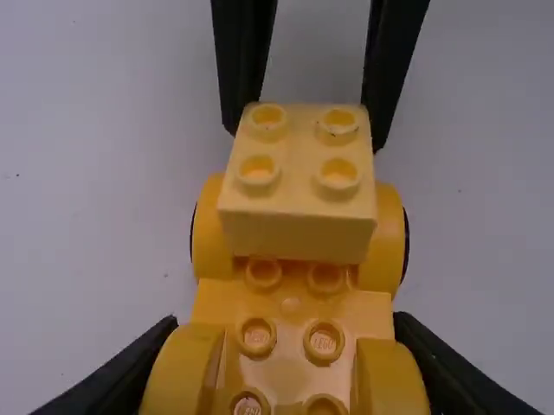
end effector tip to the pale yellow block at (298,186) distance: 4.6 centimeters
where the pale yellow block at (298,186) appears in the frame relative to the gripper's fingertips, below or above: above
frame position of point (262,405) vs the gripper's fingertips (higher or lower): lower
